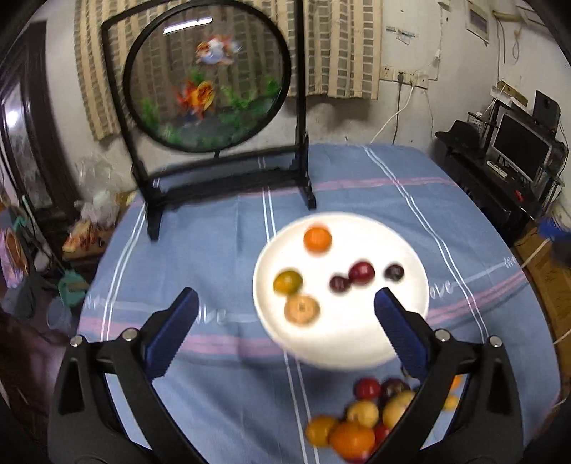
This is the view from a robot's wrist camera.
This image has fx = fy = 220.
Calling sorted(objects, key=lambda o: o.y) on pixel coordinates with y pointing down, which is last, the red fruit at (367, 389) or the orange at (318, 239)?
the red fruit

When painting this scene from back to front, would the orange at (318, 239) be painted after the red fruit at (367, 389)?
no

